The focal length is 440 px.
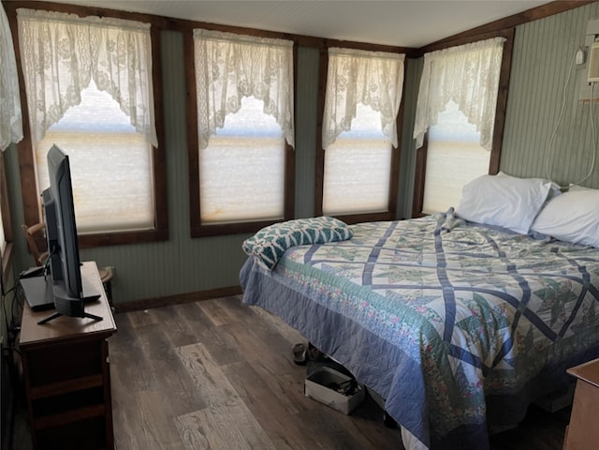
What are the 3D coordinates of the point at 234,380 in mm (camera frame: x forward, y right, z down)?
(2594, -379, 904)

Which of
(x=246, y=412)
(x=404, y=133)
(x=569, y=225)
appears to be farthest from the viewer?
(x=404, y=133)

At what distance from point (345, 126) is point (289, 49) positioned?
33.4 inches

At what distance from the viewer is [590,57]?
9.53 feet

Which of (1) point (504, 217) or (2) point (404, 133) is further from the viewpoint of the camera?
(2) point (404, 133)

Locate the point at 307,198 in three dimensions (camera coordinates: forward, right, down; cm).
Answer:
(419, 7, -25)

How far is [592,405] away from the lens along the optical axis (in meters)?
1.04

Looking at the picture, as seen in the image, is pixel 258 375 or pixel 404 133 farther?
pixel 404 133

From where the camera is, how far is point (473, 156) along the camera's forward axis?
3.94 meters

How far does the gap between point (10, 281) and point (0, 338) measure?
3.21ft

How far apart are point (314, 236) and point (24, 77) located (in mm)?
2204

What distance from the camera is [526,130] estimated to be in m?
3.44

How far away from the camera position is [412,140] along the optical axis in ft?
14.9

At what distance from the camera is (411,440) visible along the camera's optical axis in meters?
1.74

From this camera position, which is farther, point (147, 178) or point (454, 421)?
point (147, 178)

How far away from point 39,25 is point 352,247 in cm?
252

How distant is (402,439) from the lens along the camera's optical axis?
186 cm

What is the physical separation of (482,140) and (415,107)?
950 mm

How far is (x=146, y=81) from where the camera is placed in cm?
330

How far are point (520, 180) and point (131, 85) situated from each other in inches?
116

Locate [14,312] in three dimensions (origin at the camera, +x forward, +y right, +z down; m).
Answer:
(2.70, -1.73, 0.53)

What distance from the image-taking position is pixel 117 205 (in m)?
3.45

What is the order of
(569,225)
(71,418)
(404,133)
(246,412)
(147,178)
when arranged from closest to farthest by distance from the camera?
1. (71,418)
2. (246,412)
3. (569,225)
4. (147,178)
5. (404,133)
